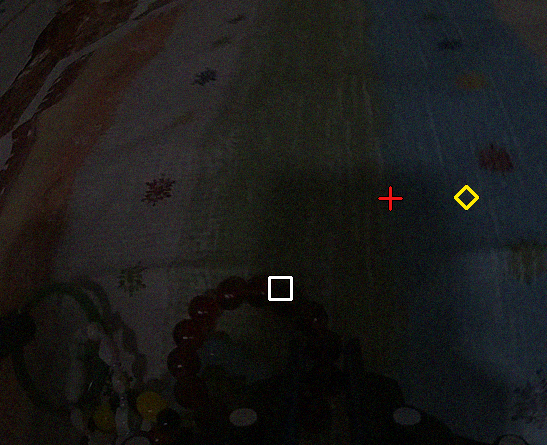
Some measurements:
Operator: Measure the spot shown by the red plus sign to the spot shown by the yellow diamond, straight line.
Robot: 3.6cm
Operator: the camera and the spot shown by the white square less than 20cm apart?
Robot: yep
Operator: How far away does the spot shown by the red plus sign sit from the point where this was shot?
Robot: 15.3cm
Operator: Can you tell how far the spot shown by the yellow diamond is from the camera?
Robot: 14.0cm
